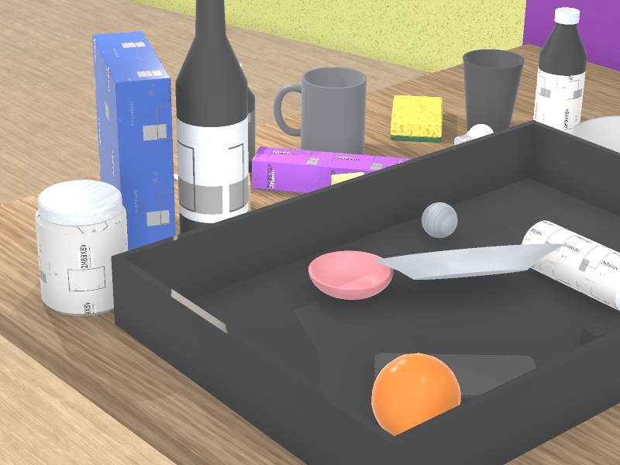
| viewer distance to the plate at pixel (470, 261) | 4.2 feet |
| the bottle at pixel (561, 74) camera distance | 5.5 feet |
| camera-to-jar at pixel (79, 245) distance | 4.2 feet |
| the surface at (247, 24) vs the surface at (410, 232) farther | the surface at (247, 24) |
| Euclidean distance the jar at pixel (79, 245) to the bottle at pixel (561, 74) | 2.3 feet |
